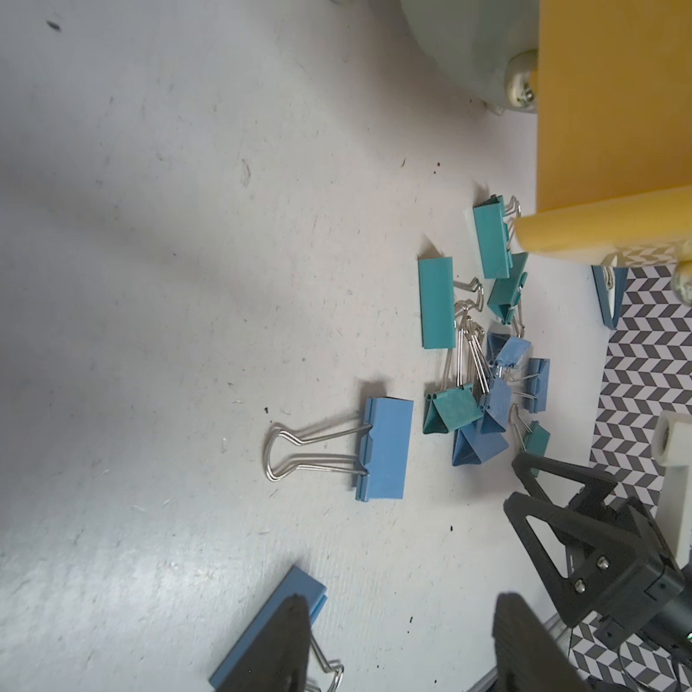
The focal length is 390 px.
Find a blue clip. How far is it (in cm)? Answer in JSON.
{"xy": [382, 449], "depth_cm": 21.1}
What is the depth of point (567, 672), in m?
0.066
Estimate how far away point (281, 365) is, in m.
0.170
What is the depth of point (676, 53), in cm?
8.5
